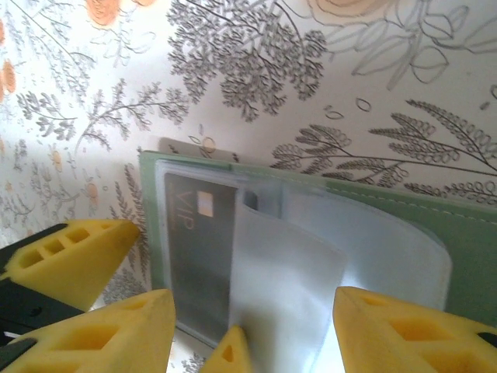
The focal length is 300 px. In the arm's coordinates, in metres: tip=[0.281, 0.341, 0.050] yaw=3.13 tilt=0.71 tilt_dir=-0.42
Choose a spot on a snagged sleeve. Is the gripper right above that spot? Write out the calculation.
Snagged sleeve: pixel (286, 287)
Going straight down, the gripper lands at: (293, 273)
Offset right in the image ≈ -0.003 m
Offset up in the image ≈ -0.007 m
Image right, in the arm's axes = (cos(yaw), sin(yaw)) = (cos(3.13), sin(3.13)) = (-1.000, 0.012)
Image up, in the arm's axes = (-sin(yaw), cos(yaw)) = (-0.012, -1.000)
Move = offset right × image right + offset up × image up = -0.003 × (-1.000, 0.012) + (-0.007) × (-0.012, -1.000) = (0.003, 0.007) m
New position = tip + move = (0.281, 0.341) + (0.003, 0.007) = (0.284, 0.348) m
Length of the move = √(0.003² + 0.007²) = 0.008 m
Lined up (within 0.02 m)? 0.008 < 0.02, so yes
